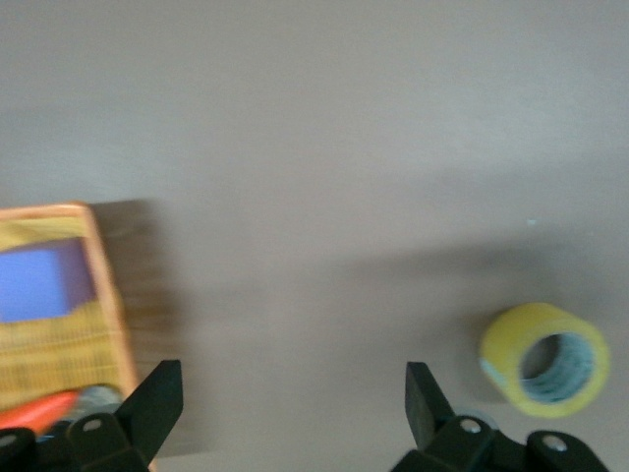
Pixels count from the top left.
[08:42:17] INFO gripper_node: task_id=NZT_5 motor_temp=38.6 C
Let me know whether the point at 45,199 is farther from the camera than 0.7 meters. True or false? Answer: false
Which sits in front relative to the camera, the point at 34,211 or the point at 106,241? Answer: point at 34,211
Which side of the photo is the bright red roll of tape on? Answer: The right, but it's yellow, not red.
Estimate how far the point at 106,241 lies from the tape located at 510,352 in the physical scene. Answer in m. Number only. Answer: 0.418
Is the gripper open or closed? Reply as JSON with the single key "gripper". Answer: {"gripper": "open"}
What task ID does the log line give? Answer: NZT_5
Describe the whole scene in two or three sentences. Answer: The photo looks down on a plain grey surface, with black gripper fingers at the bottom edge. On the left, partly out of view, is a woven basket holding a blue-purple block and a few other items. A roll of tape rests on the surface at the lower right.
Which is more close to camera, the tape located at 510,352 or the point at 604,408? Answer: tape located at 510,352
